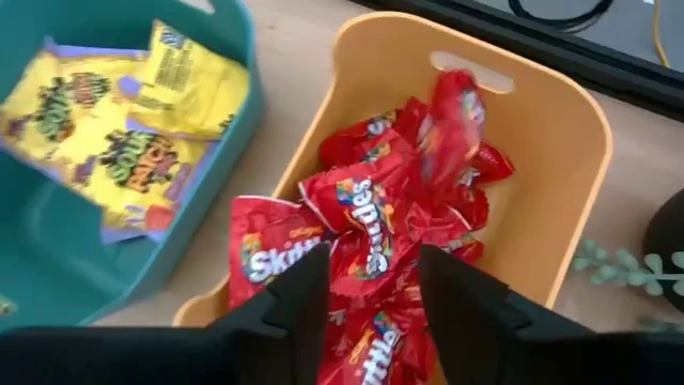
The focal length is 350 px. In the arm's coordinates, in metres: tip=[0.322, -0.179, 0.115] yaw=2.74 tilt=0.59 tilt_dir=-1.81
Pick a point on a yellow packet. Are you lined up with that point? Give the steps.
Yellow packet: pixel (186, 89)
Going straight down, the gripper lands at: (377, 260)
Offset right in the image ≈ -0.115 m
Offset up in the image ≈ 0.102 m
Image right, in the arm's axes = (cos(yaw), sin(yaw)) = (cos(2.74), sin(2.74)) = (-0.920, 0.391)
Image up, in the arm's axes = (-sin(yaw), cos(yaw)) = (-0.391, -0.920)
Move = offset right × image right + offset up × image up = -0.115 × (-0.920, 0.391) + 0.102 × (-0.391, -0.920) = (0.066, -0.139) m
New position = tip + move = (0.322, -0.179) + (0.066, -0.139) = (0.388, -0.318) m
Distance to move = √(0.066² + (-0.139)²) = 0.154 m
Lined up (within 0.02 m)? 0.154 ≥ 0.02, so no
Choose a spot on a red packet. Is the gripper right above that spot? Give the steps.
Red packet: pixel (276, 228)
Going straight down, the gripper lands at: (377, 260)
Offset right in the image ≈ -0.052 m
Offset up in the image ≈ 0.016 m
Image right, in the arm's axes = (cos(yaw), sin(yaw)) = (cos(2.74), sin(2.74)) = (-0.920, 0.391)
Image up, in the arm's axes = (-sin(yaw), cos(yaw)) = (-0.391, -0.920)
Move = offset right × image right + offset up × image up = -0.052 × (-0.920, 0.391) + 0.016 × (-0.391, -0.920) = (0.042, -0.035) m
New position = tip + move = (0.322, -0.179) + (0.042, -0.035) = (0.364, -0.214) m
Distance to move = √(0.042² + (-0.035)²) = 0.055 m
Lined up (within 0.02 m)? 0.055 ≥ 0.02, so no
